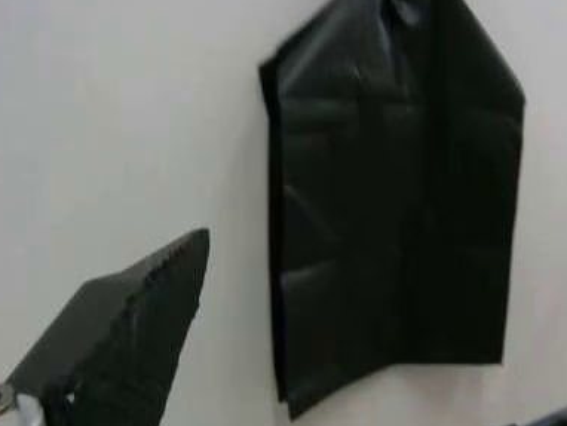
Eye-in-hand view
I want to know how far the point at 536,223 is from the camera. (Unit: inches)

Somewhere near 24.7 inches.

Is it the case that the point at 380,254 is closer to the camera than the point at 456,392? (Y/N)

Y

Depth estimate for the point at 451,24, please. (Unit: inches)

Its depth is about 19.9 inches.

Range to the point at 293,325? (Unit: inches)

Approximately 18.6 inches.

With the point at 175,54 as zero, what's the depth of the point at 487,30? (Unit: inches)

I'd say 4.3 inches.

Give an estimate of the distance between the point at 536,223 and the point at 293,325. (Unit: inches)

Roughly 15.0 inches in a straight line.

